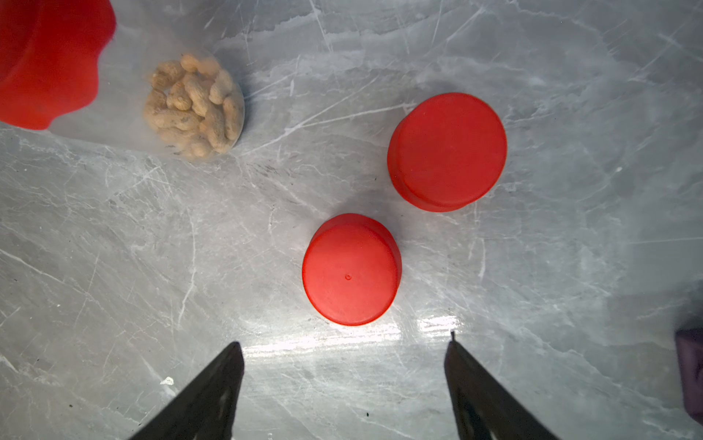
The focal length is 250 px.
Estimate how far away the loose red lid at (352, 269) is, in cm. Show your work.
True size: about 6.5 cm
Edges: (306, 252), (398, 287)
Size in the image = sqrt((398 - 306)^2 + (287 - 252)^2) = 98 px
Distance = focal length * true size / size in the image = 250 * 6.5 / 98 = 16.6 cm
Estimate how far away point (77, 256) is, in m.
0.228
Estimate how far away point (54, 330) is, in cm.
23.6
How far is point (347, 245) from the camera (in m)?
0.163
